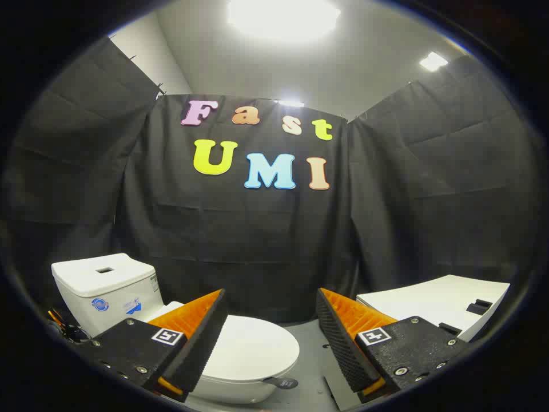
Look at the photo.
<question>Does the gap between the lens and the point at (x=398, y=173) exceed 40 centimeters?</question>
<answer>Yes</answer>
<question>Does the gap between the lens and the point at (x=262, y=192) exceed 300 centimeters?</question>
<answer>No</answer>
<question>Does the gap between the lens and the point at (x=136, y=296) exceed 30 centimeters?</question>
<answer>Yes</answer>
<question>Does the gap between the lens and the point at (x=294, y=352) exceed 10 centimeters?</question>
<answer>Yes</answer>
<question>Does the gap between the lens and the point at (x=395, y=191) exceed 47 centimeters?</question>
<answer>Yes</answer>
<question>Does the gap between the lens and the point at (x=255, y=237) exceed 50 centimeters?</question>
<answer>Yes</answer>
